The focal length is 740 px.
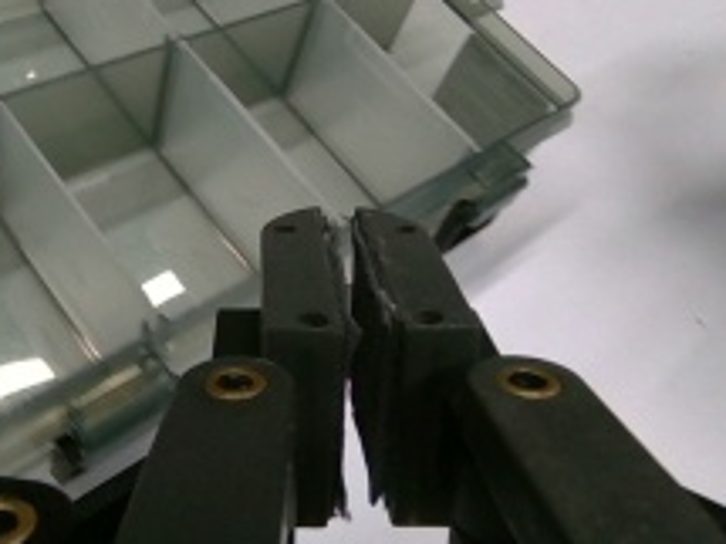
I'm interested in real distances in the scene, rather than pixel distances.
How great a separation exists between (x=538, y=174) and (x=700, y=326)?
2.81 inches

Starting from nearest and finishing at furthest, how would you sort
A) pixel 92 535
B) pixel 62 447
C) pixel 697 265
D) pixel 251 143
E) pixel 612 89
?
pixel 92 535, pixel 62 447, pixel 251 143, pixel 697 265, pixel 612 89

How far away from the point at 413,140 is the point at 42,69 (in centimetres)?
10.9

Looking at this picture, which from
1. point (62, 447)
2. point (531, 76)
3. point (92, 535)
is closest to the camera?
point (92, 535)

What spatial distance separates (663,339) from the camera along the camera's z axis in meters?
0.238

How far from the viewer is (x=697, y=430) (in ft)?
0.731

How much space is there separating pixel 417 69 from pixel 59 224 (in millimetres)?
145

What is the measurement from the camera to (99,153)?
0.189m

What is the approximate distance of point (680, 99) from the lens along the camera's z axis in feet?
1.034

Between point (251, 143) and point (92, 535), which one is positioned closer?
point (92, 535)

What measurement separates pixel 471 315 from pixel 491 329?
13.5 cm

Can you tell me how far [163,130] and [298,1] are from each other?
0.178 feet

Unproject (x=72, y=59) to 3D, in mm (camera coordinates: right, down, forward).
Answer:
(-87, -63, 211)

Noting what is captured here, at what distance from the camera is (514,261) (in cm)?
23.3

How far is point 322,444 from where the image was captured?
83 millimetres

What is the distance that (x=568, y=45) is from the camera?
30.9 cm

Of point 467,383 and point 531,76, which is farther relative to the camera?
point 531,76

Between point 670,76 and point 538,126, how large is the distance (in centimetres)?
15.0

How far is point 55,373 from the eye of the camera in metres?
0.162

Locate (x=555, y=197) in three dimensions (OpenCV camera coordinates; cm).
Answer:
(6.4, -2.5, 25.5)

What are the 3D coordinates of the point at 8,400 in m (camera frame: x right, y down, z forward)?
(-0.078, 0.028, 0.155)

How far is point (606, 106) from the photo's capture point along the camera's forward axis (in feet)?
0.966

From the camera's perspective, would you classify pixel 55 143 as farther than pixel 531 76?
No
